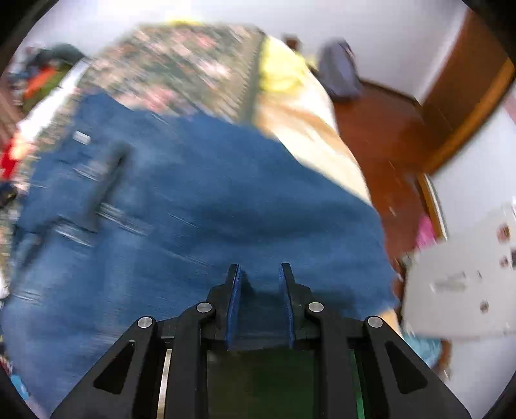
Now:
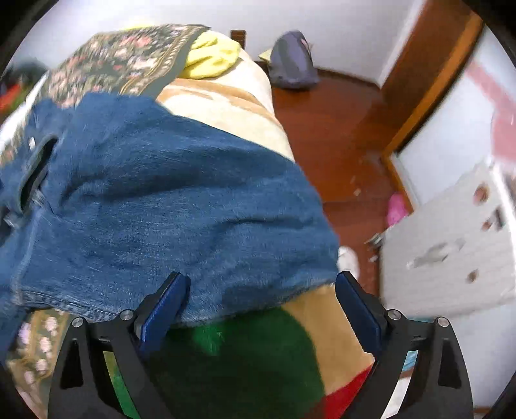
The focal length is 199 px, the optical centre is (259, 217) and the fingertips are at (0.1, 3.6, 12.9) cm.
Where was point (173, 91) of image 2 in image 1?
[271, 120]
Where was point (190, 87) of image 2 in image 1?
[281, 115]
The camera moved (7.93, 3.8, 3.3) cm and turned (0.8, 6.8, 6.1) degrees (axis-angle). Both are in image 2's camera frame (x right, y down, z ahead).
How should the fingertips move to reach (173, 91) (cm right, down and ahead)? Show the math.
Match in image 1: (271, 120)
Lens distortion: too large to triangulate
Depth: about 18.6 cm
Right of the camera: about -10.3 cm
Down from the camera: about -15.1 cm
Offset = (right, down, depth) - fingertips = (-10.3, -15.1, 18.6) - (0.1, 3.6, 12.9) = (-10.4, -18.7, 5.7) cm
Is that point where the fingertips would close? no
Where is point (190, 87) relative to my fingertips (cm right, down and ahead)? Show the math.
Match in image 1: (281, 115)
Lens distortion: too large to triangulate
Depth: about 21.2 cm
Right of the camera: about -9.3 cm
Down from the camera: about -17.4 cm
Offset = (right, down, depth) - fingertips = (-9.3, -17.4, 21.2) - (0.1, 3.6, 12.9) = (-9.4, -21.0, 8.3) cm
Is that point where the fingertips would close? no
